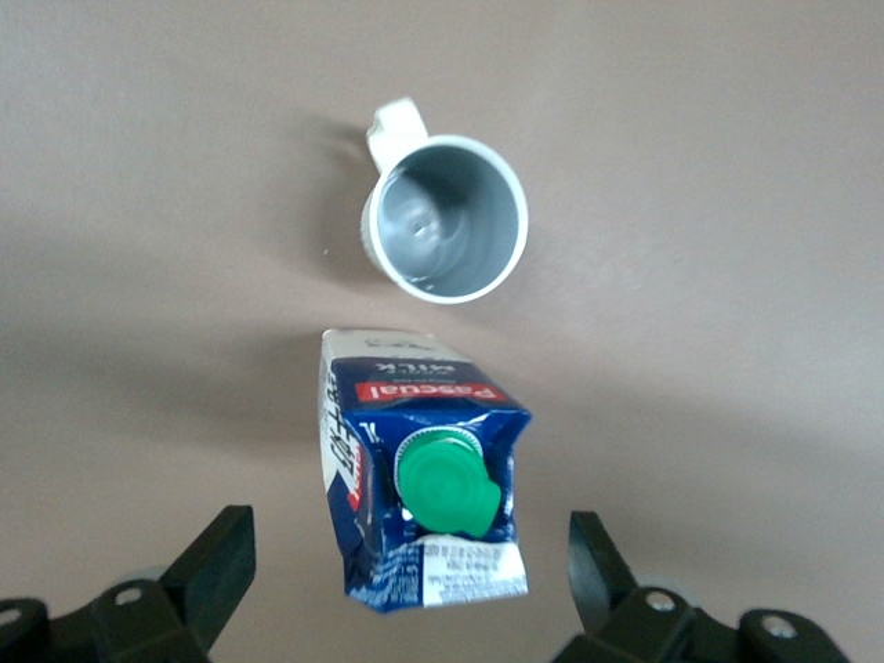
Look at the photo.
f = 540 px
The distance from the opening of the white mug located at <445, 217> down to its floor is 9.6cm.
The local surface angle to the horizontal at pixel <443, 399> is 88°.
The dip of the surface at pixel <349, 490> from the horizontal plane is 77°.
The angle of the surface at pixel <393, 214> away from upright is 85°.
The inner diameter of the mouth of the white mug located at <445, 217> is 7.5cm.
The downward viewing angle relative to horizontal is 75°.
